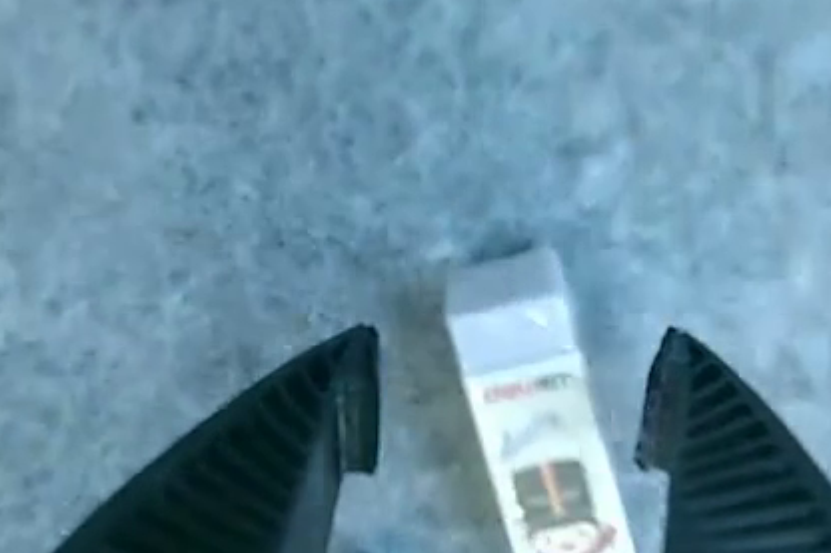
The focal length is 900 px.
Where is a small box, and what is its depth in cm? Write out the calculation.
Position in the image: (510, 324)
Opposite edges: (492, 480), (606, 450)
Size in the image = √((606 - 492)² + (480 - 450)²) = 118 px
Physical size ≈ 1.6 cm
Depth = focal length · physical size / size in the image = 900 · 1.6 / 118 = 12.2 cm
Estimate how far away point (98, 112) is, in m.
0.12
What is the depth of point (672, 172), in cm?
12.4
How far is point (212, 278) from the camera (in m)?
0.13
